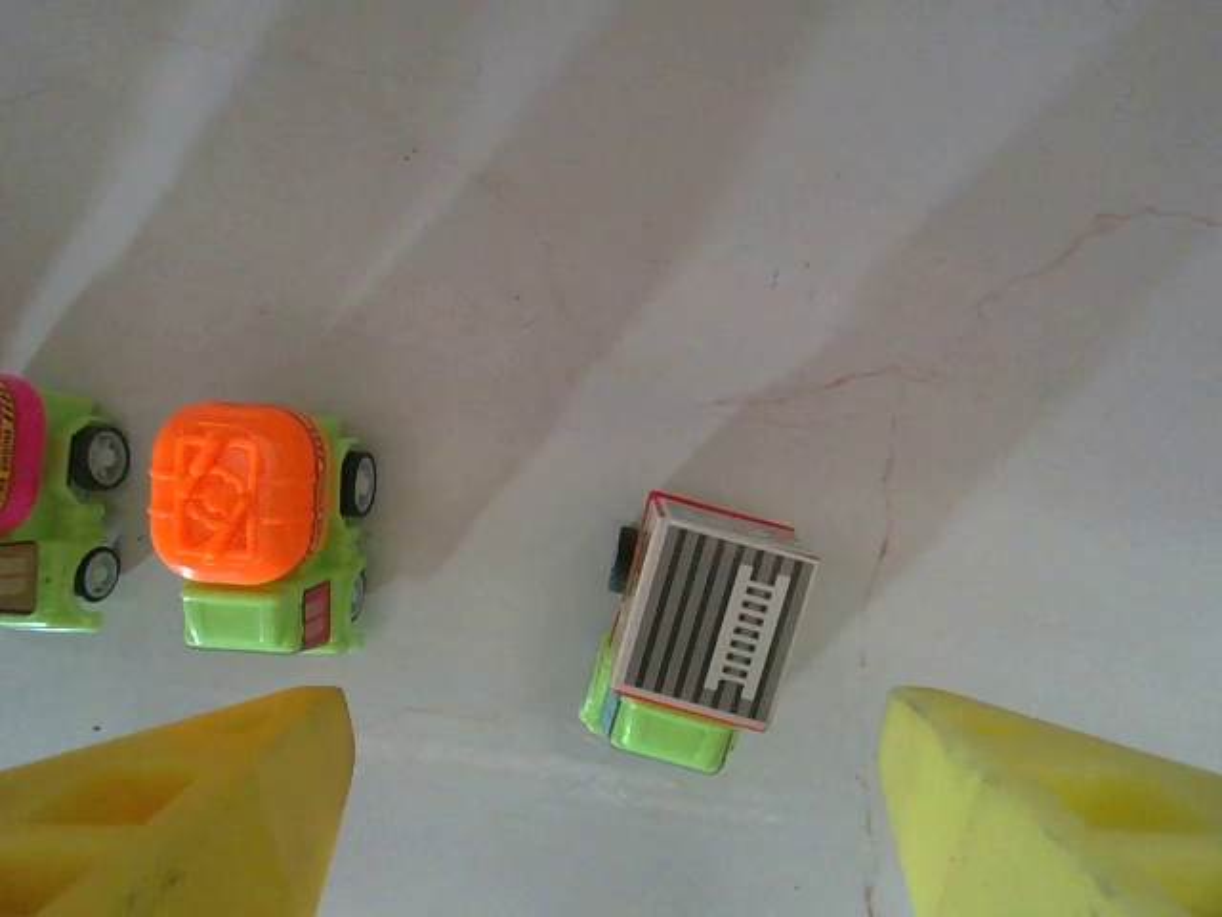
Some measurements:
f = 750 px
If I'm looking through this camera, how far away is the orange-topped green car seen at (260, 497)? In cm, please.

About 11.7 centimetres.

What's the grasp width for the orange-topped green car seen at (260, 497)? In cm, please.

About 3.6 centimetres across.

